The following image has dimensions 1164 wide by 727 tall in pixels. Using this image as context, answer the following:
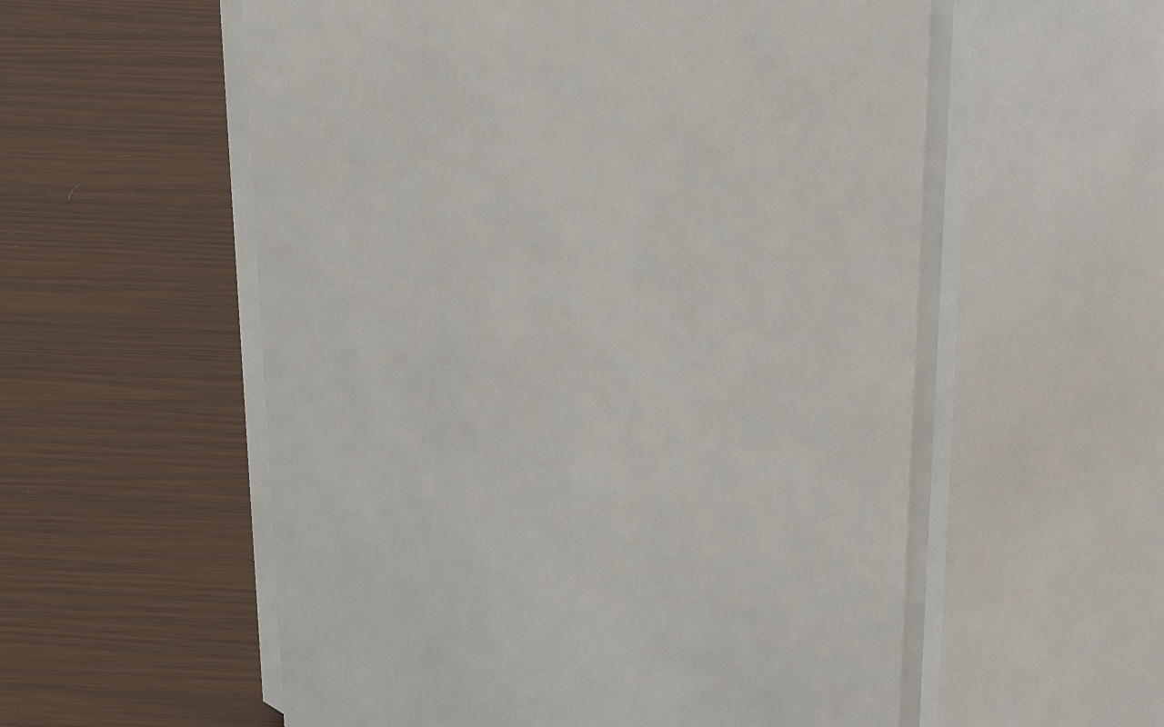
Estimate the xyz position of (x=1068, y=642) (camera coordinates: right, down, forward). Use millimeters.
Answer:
(78, 45, 525)

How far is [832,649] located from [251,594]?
0.699ft

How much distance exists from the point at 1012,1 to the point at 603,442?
115mm

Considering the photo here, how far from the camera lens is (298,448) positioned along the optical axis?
1.972 feet

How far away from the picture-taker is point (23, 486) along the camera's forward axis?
0.73m

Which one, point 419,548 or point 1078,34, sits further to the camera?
point 419,548

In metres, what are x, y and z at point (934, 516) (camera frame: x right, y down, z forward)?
(0.053, 0.023, 0.491)

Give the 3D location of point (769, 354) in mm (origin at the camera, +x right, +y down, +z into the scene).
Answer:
(28, -1, 498)

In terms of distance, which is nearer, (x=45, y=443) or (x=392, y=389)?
(x=392, y=389)

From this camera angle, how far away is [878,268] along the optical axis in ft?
1.56

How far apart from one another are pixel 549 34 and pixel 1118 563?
12.5 cm

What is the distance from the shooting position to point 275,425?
23.79 inches

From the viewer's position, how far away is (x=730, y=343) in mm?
504

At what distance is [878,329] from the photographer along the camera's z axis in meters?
0.48

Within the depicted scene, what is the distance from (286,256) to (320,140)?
2.8cm

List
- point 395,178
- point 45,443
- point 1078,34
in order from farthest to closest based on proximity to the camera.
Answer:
point 45,443
point 395,178
point 1078,34

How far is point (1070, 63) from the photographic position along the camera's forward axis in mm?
473

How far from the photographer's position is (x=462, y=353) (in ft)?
1.82

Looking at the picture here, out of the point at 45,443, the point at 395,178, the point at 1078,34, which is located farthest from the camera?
the point at 45,443

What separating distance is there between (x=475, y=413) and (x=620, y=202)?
2.43 inches

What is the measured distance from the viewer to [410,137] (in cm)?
54.6

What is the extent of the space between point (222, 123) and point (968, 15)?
49.1 centimetres

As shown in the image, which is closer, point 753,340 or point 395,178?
point 753,340
